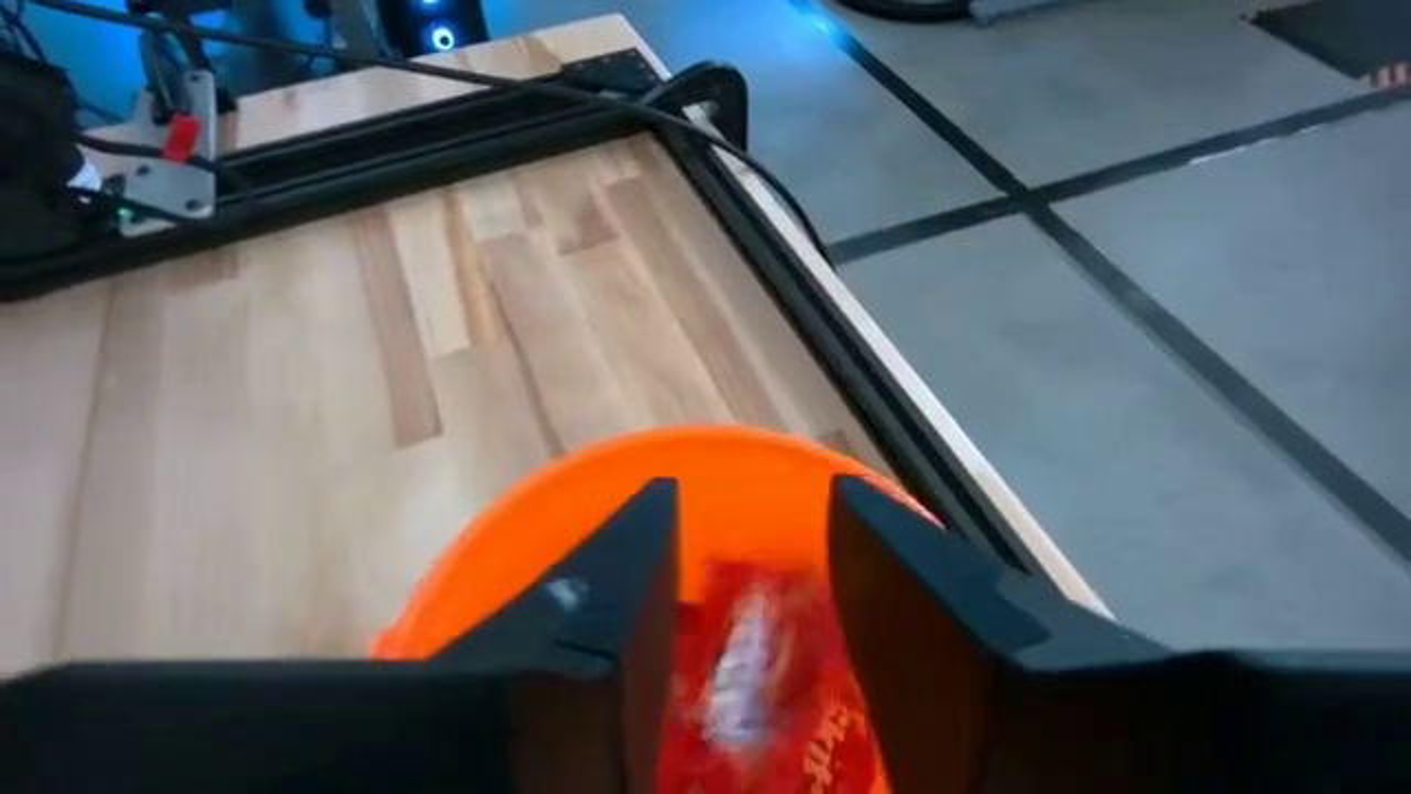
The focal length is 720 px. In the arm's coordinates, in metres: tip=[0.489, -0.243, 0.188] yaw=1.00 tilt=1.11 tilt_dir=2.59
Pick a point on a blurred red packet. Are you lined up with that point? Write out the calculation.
Blurred red packet: pixel (750, 653)
Going straight down, the gripper lands at: (758, 756)
Gap right in the picture ≈ -0.001 m
Gap up in the picture ≈ 0.026 m
Picture right, in the arm's axes = (cos(yaw), sin(yaw)) = (cos(1.00), sin(1.00)) = (0.540, 0.841)
Picture up, in the arm's axes = (-sin(yaw), cos(yaw)) = (-0.841, 0.540)
Move = gap right * picture right + gap up * picture up = -0.001 * (0.540, 0.841) + 0.026 * (-0.841, 0.540) = (-0.022, 0.013) m
New position = tip + move = (0.489, -0.243) + (-0.022, 0.013) = (0.467, -0.230) m
Length of the move = sqrt((-0.022)^2 + 0.013^2) = 0.026 m
Lined up (within 0.02 m)? 0.026 >= 0.02, so no
